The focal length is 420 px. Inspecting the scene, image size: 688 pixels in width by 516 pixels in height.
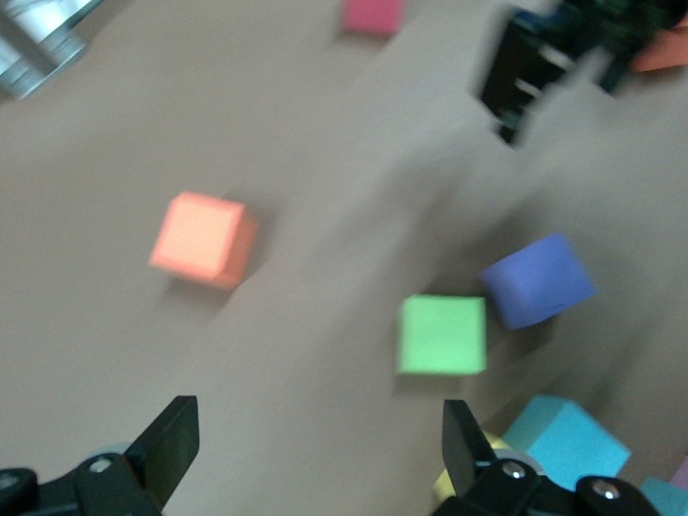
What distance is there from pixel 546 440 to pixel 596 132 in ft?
1.05

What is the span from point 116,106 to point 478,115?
39.4 centimetres

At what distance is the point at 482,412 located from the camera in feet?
1.24

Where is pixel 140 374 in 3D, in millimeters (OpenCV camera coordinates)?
(-195, 105, 390)

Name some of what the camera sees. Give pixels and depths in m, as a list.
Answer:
- green cube [443,334]: 0.336 m

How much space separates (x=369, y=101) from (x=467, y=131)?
110mm

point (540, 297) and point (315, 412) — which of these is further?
point (315, 412)

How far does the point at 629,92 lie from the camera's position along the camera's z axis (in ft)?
1.47

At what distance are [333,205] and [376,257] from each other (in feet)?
0.23

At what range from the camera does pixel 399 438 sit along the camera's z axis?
37.5 cm

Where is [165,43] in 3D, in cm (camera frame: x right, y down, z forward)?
(-20.8, -25.0, 47.1)

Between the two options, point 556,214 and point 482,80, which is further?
point 556,214

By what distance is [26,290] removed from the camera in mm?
409

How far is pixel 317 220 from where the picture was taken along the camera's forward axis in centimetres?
42.1

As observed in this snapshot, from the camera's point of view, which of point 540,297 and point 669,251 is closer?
point 540,297

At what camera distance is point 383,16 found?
18.07 inches

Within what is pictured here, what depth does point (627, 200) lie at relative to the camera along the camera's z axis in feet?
1.39

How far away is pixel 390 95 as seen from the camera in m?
0.45
